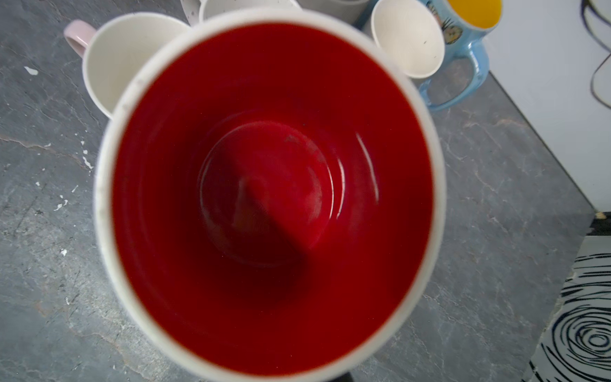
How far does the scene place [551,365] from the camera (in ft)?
1.236

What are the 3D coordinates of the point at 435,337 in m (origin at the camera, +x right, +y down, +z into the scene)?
(0.158, 0.169, 0.299)

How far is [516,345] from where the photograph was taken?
1.106ft

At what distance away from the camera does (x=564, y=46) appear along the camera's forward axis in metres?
0.376

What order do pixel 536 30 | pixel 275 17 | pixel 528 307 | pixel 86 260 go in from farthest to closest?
pixel 536 30 → pixel 528 307 → pixel 86 260 → pixel 275 17

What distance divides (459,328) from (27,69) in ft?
1.800

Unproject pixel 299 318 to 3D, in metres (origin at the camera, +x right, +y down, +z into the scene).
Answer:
(-0.002, 0.039, 0.077)

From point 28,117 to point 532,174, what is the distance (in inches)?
25.88

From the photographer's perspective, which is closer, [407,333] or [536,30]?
[407,333]

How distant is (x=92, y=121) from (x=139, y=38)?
0.119 m

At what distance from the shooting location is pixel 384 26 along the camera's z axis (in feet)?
0.768

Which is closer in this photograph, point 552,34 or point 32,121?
point 32,121

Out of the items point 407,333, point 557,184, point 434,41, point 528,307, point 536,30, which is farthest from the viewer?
point 557,184

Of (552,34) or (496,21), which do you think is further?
(552,34)

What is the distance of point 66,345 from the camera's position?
185 millimetres

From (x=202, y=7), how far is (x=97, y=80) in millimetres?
91

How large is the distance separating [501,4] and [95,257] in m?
0.461

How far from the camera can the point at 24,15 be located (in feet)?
0.701

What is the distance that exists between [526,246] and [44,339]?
0.585 m

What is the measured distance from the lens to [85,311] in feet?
0.631

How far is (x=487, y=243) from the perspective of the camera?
352 mm

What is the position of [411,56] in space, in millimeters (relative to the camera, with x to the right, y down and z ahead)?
(103, -124, 242)

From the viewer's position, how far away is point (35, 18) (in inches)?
8.52
